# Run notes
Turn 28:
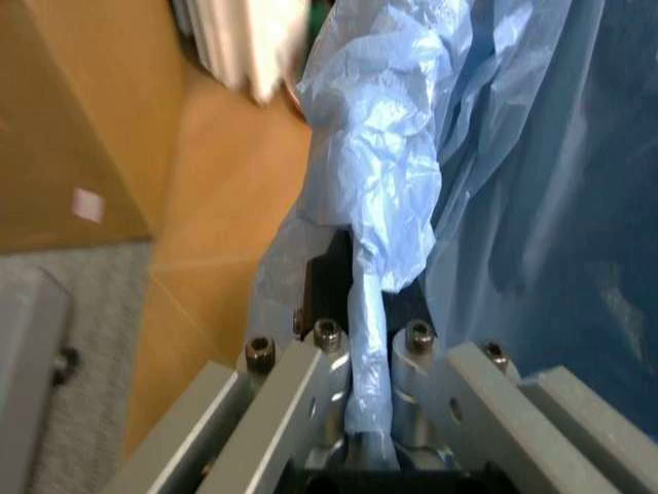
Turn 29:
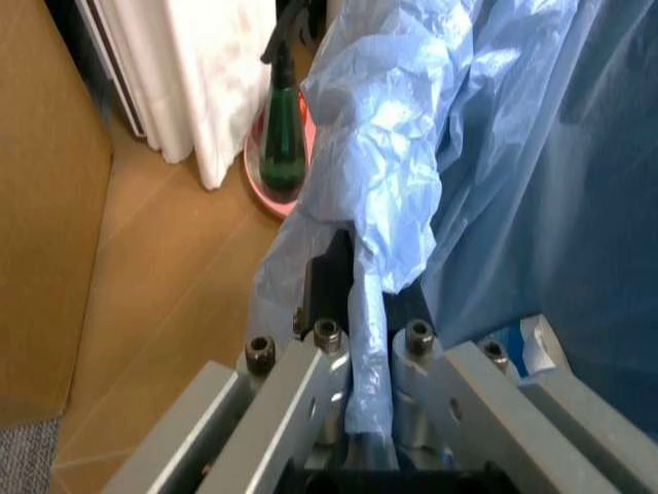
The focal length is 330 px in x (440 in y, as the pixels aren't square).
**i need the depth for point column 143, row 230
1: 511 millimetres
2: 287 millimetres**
1

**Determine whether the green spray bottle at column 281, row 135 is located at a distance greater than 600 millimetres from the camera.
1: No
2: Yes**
1

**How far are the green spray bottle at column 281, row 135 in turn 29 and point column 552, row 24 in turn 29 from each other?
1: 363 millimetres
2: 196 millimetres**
1

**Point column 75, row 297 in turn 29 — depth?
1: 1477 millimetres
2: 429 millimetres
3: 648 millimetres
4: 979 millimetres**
2

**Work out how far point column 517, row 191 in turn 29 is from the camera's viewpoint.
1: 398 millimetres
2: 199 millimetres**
2

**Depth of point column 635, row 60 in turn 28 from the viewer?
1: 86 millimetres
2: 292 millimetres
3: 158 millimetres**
3

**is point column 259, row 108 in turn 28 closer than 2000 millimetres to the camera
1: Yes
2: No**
1

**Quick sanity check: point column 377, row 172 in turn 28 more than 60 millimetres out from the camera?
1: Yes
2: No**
1

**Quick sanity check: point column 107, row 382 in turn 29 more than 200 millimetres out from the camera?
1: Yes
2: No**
1

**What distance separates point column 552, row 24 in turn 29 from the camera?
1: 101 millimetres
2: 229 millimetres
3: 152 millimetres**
3

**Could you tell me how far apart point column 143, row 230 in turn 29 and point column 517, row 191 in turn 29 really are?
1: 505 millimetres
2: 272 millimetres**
1

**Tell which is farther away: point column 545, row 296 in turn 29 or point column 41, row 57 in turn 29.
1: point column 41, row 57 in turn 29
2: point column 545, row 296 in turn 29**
1

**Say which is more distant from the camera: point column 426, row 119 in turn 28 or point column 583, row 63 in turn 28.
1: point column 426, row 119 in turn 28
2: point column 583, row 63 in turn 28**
2

